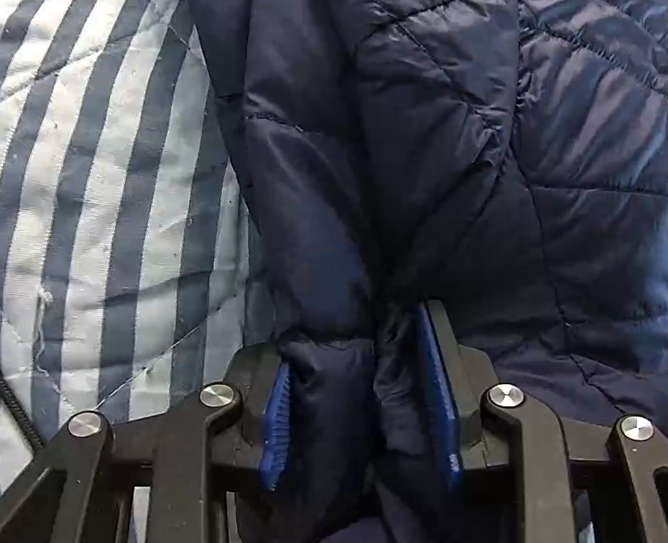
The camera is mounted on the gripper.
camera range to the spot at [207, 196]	14.3 centimetres
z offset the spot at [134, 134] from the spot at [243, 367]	4.2 centimetres
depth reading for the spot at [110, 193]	12.9 centimetres
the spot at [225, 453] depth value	7.3 centimetres
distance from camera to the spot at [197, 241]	13.9 centimetres
